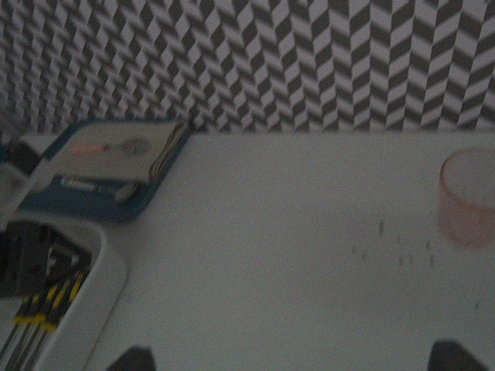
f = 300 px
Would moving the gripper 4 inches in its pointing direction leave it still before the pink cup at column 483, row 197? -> yes
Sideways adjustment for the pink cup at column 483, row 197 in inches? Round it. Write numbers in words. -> right nine inches
